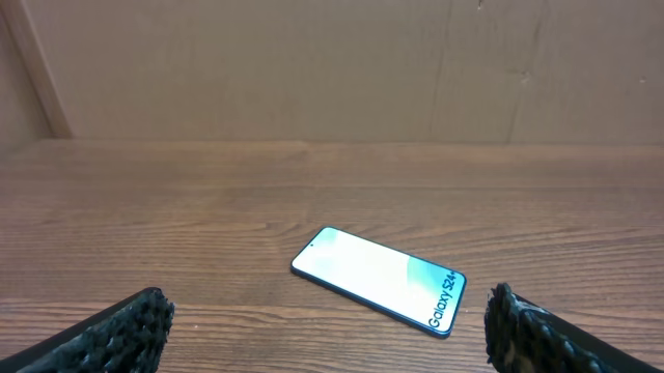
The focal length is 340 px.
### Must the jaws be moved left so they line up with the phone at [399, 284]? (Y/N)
N

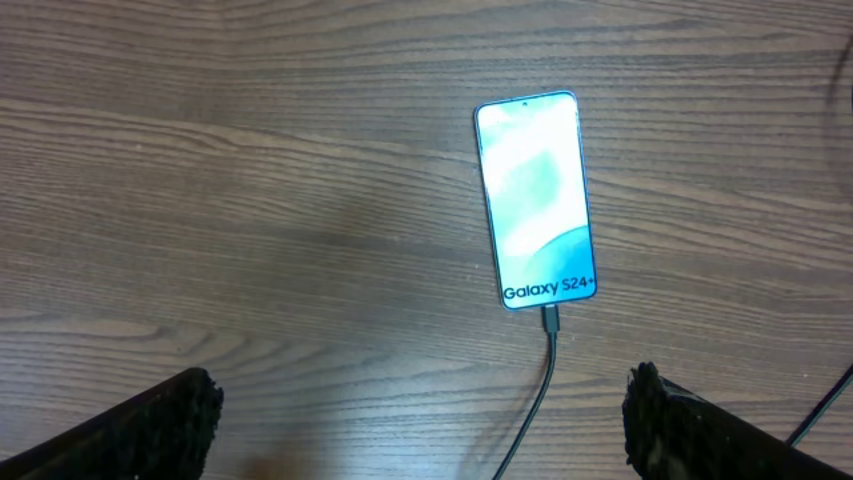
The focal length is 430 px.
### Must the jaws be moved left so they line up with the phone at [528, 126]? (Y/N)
N

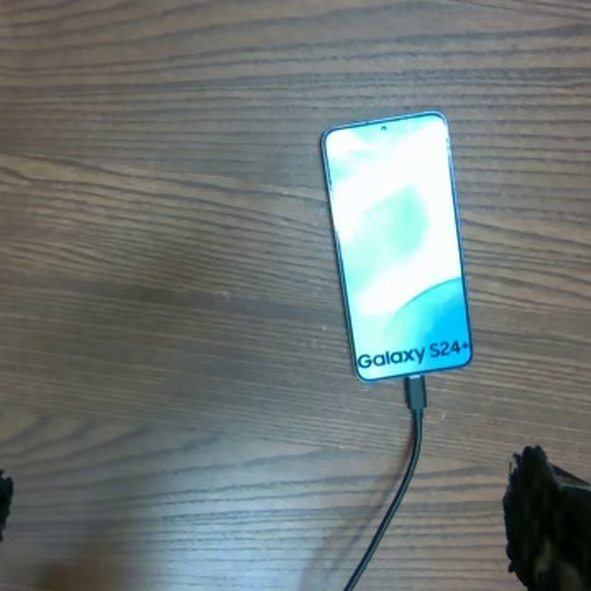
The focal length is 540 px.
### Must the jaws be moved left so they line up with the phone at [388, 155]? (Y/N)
N

